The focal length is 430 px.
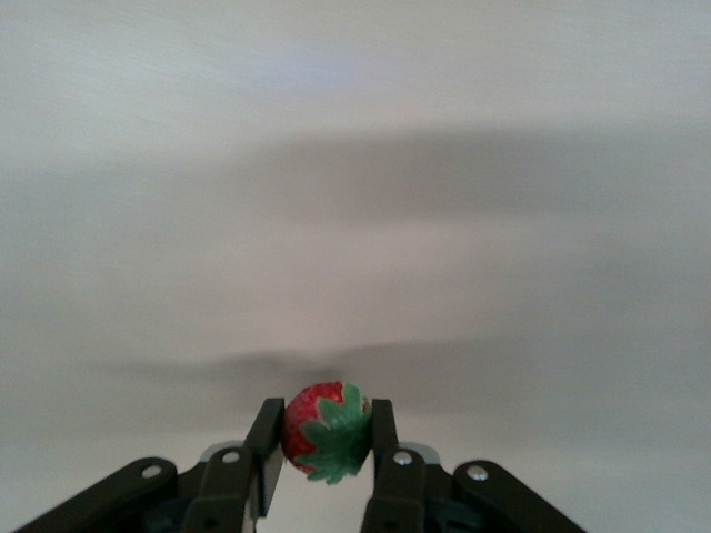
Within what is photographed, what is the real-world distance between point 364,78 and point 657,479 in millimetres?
224

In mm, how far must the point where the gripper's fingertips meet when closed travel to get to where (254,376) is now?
39

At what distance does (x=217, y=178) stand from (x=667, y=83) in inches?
6.23

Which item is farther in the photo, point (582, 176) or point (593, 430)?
point (593, 430)

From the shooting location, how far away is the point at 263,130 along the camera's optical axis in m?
0.15

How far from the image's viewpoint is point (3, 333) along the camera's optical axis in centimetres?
17.0

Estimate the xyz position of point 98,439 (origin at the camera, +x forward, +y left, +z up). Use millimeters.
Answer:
(187, 114, -75)

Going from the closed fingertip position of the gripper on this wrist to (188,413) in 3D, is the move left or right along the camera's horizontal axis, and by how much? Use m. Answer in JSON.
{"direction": "left", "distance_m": 0.062}

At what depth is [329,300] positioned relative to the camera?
0.553 ft

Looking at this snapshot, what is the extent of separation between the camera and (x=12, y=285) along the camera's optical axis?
163 mm

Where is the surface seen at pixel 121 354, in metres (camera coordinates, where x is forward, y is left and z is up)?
(0.174, 0.096, -0.035)

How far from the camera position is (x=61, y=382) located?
0.18 metres

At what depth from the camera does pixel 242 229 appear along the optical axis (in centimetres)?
15.8

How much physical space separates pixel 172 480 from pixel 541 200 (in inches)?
5.82

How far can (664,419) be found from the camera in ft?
0.63

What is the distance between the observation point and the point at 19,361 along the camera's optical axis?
0.571 ft

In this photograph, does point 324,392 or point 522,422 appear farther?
point 522,422

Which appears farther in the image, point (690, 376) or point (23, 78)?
point (690, 376)

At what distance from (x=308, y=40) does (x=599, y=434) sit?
204mm

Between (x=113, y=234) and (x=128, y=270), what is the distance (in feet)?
0.05

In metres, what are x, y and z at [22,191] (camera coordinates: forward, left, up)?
(0.152, 0.120, 0.027)

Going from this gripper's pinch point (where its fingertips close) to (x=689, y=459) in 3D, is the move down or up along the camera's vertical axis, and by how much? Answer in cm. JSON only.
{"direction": "down", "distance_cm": 3.0}

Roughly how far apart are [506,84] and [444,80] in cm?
2.1

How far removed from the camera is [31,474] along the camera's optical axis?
0.632 feet

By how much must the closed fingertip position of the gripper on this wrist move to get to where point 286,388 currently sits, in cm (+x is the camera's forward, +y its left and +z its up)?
(1.8, 2.0, 0.9)
